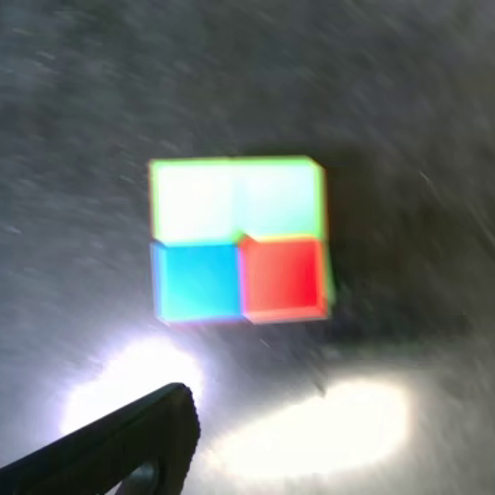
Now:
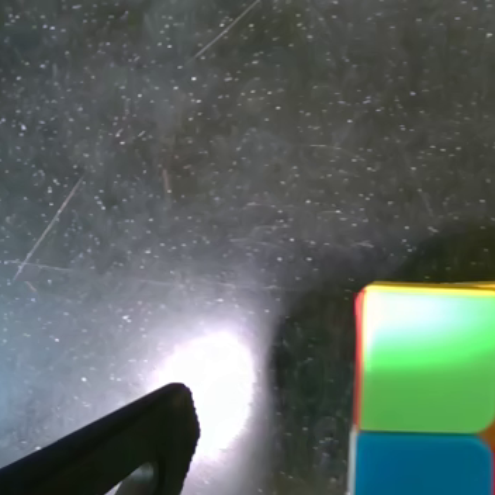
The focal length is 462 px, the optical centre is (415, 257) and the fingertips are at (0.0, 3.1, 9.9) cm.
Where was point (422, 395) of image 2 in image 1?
[194, 221]
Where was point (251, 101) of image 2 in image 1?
[92, 70]
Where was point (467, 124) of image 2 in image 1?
[255, 78]
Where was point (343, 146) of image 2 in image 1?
[165, 99]
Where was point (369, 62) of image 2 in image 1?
[179, 39]
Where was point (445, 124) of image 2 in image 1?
[238, 79]
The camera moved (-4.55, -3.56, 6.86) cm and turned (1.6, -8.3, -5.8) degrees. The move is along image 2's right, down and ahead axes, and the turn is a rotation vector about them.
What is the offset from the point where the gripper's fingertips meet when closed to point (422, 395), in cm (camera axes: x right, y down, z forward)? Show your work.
Same point in image 1: (194, 221)
Lens distortion: small
Without the rotation = (194, 221) rotated by (-1.6, 8.3, 5.8) degrees = (275, 218)
Shift in y = 218 - 395 = -177 px
Pixels from centre = 218 - 257 = -39 px
Depth = (focal length * move down - pixels from centre * move ahead) / shift = (462 * (-3.56) - (-39) * 6.86) / (-177) = (-1644.72 - (-267.54)) / (-177) = -1377.18 / (-177) = 7.8 cm
Right of the camera = (x - centre x) * depth / focal length = (422 - 415) * 7.8 / 462 = 0.1 cm
Down from the camera = (y - centre y) * depth / focal length = (395 - 257) * 7.8 / 462 = 2.3 cm
From the fingertips = (right, down, depth) - fingertips = (0.1, 2.3, 7.8) - (0.0, 3.1, 9.9) = (0.1, -0.8, -2.1) cm
Between the fingers? maybe
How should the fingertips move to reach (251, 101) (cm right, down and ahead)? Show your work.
Same point in image 1: (92, 70)
Lens distortion: small
Without the rotation = (92, 70) rotated by (-1.6, 8.3, 5.8) degrees = (203, 74)
Shift in x = 203 - 251 = -48 px
Pixels from centre = 203 - 415 = -212 px
Depth = (focal length * move right - pixels from centre * move ahead) / shift = (462 * (-4.55) - (-212) * 6.86) / (-48) = (-2102.1 - (-1454.32)) / (-48) = -647.78 / (-48) = 13.5 cm
Right of the camera = (x - centre x) * depth / focal length = (251 - 415) * 13.5 / 462 = -4.8 cm
Down from the camera = (y - centre y) * depth / focal length = (101 - 257) * 13.5 / 462 = -4.6 cm
From the fingertips = (right, down, depth) - fingertips = (-4.8, -4.6, 13.5) - (0.0, 3.1, 9.9) = (-4.8, -7.7, 3.6) cm
Between the fingers? no
